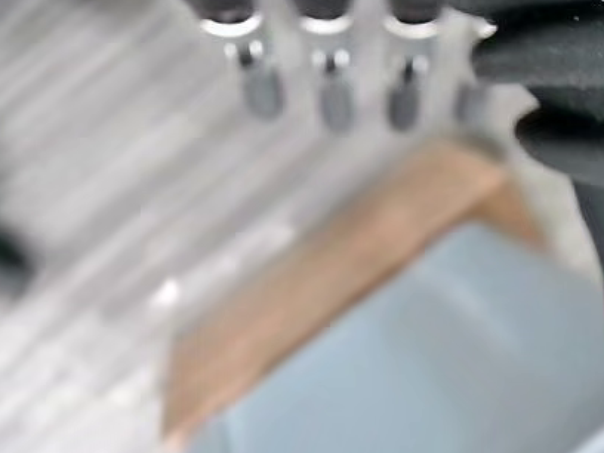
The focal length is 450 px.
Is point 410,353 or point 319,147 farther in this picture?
point 319,147

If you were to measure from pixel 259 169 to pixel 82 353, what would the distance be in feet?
1.26

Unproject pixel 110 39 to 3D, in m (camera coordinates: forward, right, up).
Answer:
(0.528, -0.215, 0.212)

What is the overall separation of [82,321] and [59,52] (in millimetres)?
366

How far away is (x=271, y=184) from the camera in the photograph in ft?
2.08

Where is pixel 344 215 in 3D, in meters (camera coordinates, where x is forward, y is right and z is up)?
(0.657, 0.064, 0.017)

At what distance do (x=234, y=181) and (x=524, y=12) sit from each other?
574 millimetres

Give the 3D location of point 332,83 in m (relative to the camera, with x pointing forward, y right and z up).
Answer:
(0.160, 0.011, 0.051)

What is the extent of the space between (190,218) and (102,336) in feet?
0.75

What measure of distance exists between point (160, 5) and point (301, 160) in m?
0.25

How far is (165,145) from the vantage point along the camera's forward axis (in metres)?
0.59

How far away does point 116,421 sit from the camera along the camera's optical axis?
767mm

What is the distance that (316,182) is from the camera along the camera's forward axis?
64.9cm

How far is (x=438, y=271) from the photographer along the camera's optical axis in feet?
1.56

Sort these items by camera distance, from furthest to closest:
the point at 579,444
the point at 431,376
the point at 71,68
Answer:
the point at 71,68 > the point at 431,376 > the point at 579,444

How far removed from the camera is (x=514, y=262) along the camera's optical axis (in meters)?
0.43

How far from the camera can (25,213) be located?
1.953ft

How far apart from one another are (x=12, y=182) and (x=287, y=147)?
0.34 m

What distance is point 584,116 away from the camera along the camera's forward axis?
0.07 meters

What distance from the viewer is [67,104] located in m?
0.55

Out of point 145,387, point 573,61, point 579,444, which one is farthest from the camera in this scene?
point 145,387

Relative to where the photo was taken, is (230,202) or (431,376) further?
(230,202)

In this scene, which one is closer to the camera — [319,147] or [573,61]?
[573,61]
